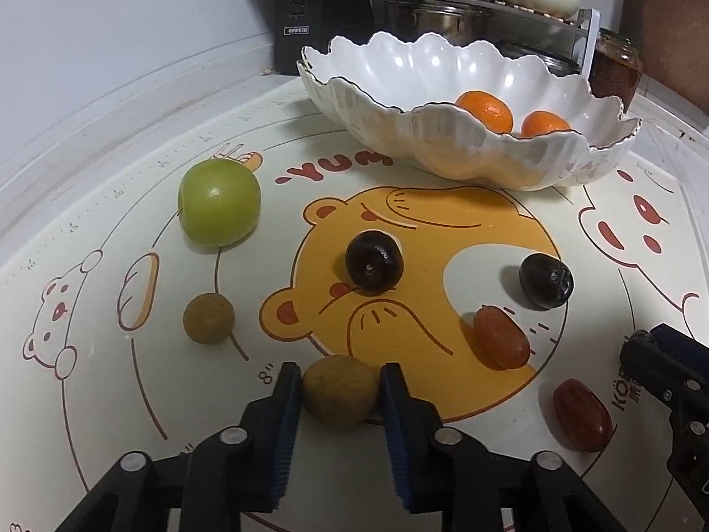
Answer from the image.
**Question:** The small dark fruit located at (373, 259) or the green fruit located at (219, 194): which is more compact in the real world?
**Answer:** small dark fruit

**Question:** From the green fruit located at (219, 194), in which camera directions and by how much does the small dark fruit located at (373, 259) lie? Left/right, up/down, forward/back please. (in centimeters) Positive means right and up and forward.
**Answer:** [7.4, -3.4, -1.0]

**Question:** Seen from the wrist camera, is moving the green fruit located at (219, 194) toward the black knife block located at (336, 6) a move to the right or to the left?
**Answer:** right

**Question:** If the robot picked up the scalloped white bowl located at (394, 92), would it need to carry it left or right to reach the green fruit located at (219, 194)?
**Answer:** left

